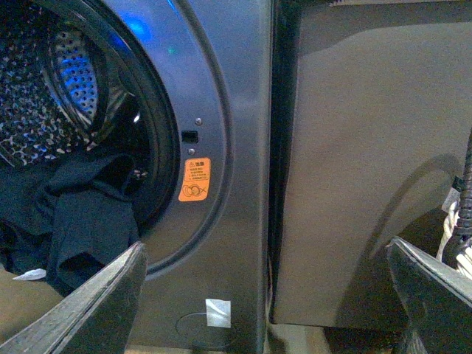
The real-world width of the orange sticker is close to 33 mm.
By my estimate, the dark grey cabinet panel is 334 mm from the camera.
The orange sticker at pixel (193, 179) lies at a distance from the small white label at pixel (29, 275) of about 292 mm.
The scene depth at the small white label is 422 mm.
